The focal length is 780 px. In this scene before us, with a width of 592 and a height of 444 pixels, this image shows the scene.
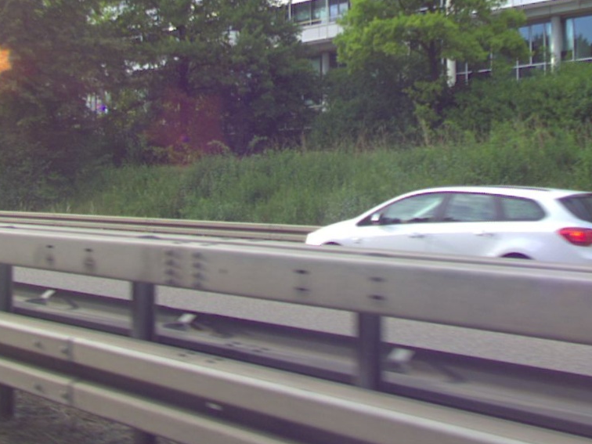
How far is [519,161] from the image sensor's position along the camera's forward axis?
17446mm

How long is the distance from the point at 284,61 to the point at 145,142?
7.98 m

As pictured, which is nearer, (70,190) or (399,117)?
(399,117)

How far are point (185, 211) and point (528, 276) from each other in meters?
15.0

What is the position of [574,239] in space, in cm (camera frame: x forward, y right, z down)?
(883, 309, 17)

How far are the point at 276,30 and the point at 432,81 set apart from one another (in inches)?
351

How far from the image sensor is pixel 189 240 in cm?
2143

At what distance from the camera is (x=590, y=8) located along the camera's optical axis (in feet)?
109

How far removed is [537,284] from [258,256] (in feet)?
34.4

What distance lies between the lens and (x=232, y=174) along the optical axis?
23316 mm

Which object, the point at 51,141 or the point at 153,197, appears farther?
the point at 51,141

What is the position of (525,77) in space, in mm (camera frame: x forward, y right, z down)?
(26538, 7793, -4778)

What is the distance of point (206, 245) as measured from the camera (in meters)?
17.4

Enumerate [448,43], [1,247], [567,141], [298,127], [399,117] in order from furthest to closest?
[298,127]
[399,117]
[448,43]
[567,141]
[1,247]

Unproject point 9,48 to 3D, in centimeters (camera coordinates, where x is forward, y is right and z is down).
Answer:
(2635, -990, -580)

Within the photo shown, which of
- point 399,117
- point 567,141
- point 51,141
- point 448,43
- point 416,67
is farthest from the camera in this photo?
point 416,67

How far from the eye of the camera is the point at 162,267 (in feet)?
48.9

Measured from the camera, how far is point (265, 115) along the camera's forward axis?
30.8m

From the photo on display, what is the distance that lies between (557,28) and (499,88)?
39.6 feet

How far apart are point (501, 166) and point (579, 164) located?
5.85 feet

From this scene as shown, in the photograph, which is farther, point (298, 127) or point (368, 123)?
point (298, 127)

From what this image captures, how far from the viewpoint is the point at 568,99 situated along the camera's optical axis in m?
22.1

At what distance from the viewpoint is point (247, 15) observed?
102ft
